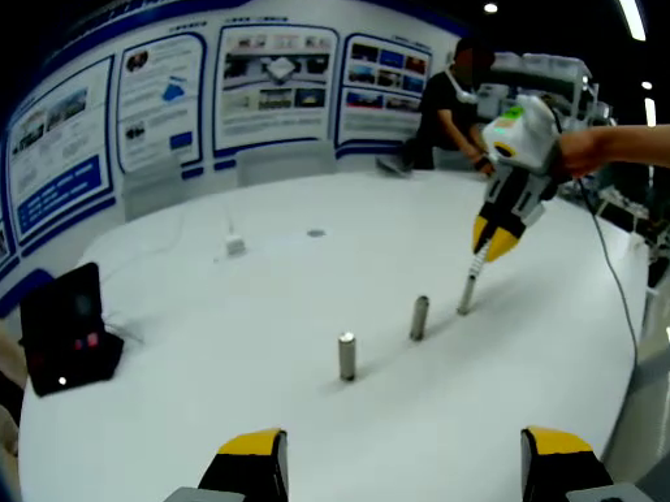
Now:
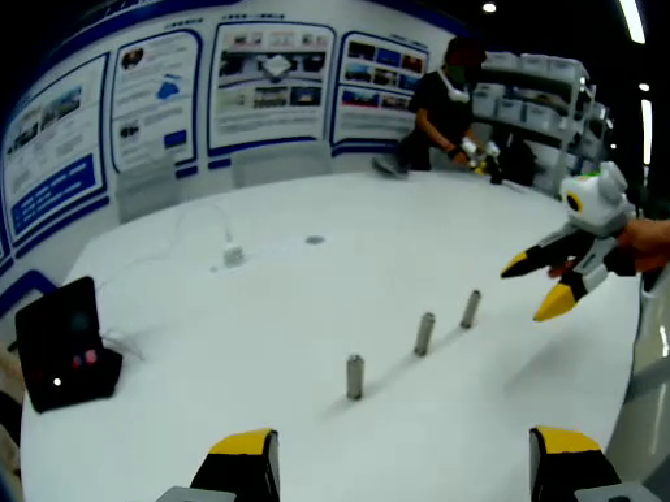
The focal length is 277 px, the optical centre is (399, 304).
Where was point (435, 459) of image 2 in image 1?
[427, 442]
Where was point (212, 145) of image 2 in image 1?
[218, 146]
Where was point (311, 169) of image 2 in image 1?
[315, 169]
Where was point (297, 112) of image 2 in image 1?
[301, 113]
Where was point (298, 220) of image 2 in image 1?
[300, 215]
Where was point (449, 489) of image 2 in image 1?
[441, 473]
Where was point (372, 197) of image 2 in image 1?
[375, 194]
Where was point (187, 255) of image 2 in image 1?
[191, 248]
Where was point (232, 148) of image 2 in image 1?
[237, 149]
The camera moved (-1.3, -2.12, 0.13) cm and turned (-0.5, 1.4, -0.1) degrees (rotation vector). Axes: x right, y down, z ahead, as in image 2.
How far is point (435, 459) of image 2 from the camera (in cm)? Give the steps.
In image 1: (427, 442)
Lens distortion: too large to triangulate
Depth by eye ≈ 21.9 cm
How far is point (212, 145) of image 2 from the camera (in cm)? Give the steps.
In image 1: (218, 146)
Lens distortion: too large to triangulate
Depth by eye ≈ 135.3 cm
